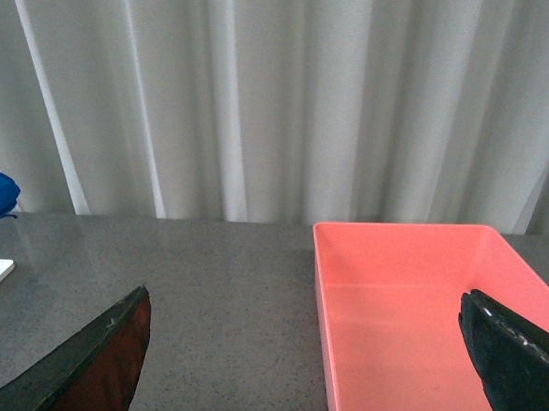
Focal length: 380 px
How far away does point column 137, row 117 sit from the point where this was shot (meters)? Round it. 0.65 m
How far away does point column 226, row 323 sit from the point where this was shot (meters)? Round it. 0.49 m
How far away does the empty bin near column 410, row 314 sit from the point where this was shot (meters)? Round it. 0.50 m
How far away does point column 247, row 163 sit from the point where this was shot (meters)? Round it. 0.65 m
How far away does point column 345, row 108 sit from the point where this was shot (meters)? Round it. 0.60 m
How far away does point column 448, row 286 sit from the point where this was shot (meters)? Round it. 0.55 m
